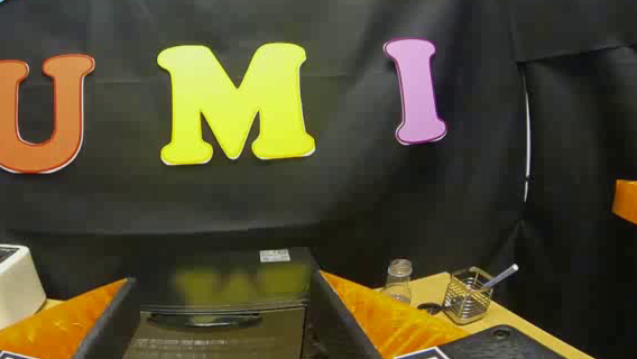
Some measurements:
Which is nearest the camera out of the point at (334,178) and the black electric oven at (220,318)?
the black electric oven at (220,318)
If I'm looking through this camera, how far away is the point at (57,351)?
roughly 7.3 centimeters
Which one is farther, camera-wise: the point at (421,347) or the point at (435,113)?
the point at (435,113)
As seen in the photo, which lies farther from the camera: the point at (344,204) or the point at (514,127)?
the point at (514,127)
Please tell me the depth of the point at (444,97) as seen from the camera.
roughly 90.8 centimeters
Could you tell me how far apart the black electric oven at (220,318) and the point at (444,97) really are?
roughly 80.9 centimeters
